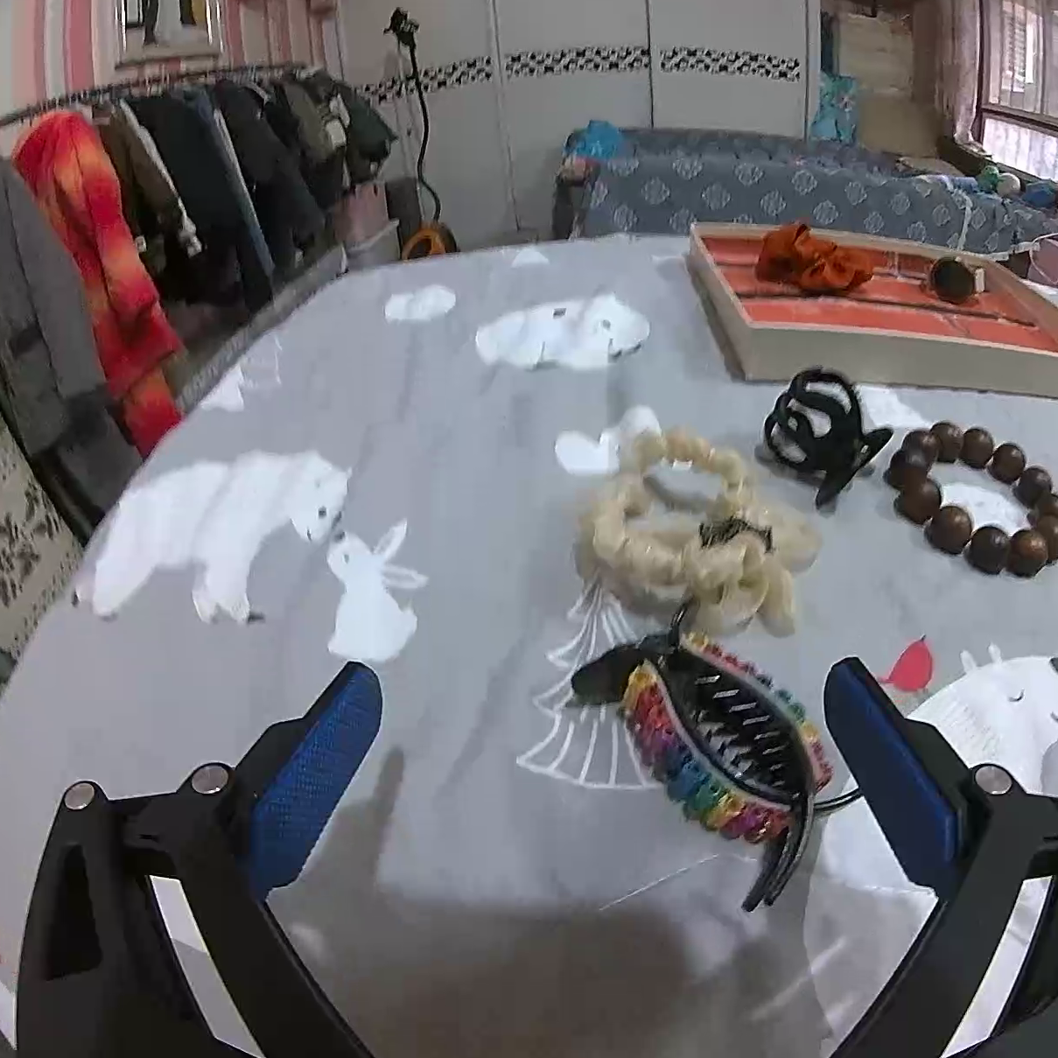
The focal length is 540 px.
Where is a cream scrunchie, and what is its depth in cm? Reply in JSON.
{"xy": [732, 579], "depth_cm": 16.8}
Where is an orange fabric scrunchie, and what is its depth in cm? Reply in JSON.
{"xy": [801, 260], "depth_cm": 37.3}
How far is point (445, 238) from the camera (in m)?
2.79
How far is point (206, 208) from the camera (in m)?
1.00
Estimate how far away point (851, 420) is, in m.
0.20
